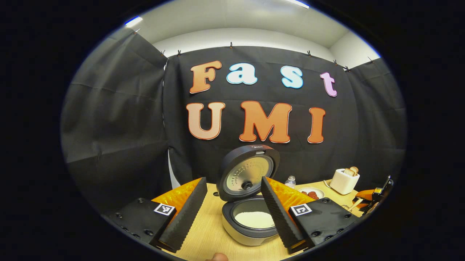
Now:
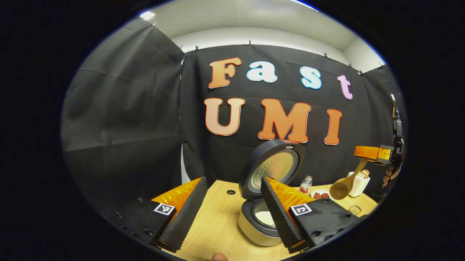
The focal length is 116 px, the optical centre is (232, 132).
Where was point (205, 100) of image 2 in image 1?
[187, 106]
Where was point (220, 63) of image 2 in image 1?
[201, 67]
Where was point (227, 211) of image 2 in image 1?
[214, 213]
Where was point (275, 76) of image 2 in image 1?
[255, 77]
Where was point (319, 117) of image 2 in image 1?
[300, 117]
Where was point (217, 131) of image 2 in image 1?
[200, 135]
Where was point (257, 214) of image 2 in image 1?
[237, 215]
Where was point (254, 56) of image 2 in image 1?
[234, 58]
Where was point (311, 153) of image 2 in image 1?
[294, 153]
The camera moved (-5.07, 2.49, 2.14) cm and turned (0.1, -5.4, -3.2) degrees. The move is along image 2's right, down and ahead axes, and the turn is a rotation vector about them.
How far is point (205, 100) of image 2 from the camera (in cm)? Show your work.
Match in image 1: (187, 106)
Lens distortion: too large to triangulate
Depth by eye ≈ 84.9 cm
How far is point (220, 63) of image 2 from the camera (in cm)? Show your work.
Match in image 1: (201, 67)
Lens distortion: too large to triangulate
Depth by eye ≈ 80.3 cm
